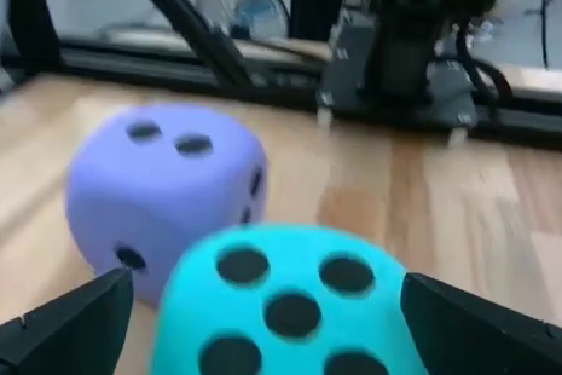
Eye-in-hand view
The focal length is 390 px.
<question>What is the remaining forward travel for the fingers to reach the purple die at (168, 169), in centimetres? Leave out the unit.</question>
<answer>7.0</answer>
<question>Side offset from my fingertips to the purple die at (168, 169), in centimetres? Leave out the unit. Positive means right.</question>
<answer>-3.8</answer>
